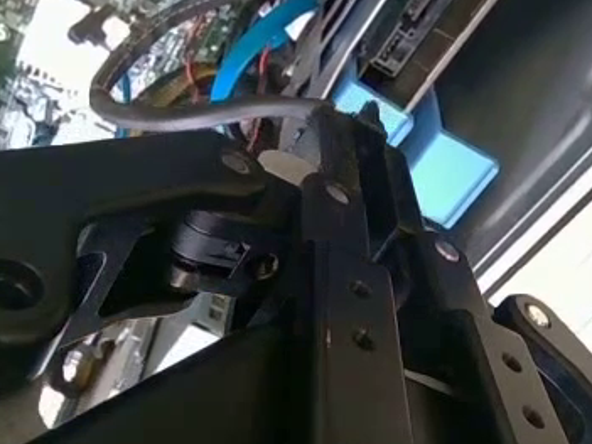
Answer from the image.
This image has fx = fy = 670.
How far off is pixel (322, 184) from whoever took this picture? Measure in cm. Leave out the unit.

11.8

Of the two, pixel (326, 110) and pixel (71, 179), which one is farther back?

pixel (326, 110)

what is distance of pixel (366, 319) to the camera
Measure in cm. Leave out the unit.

8.8

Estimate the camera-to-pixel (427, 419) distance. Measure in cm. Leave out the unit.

8.7

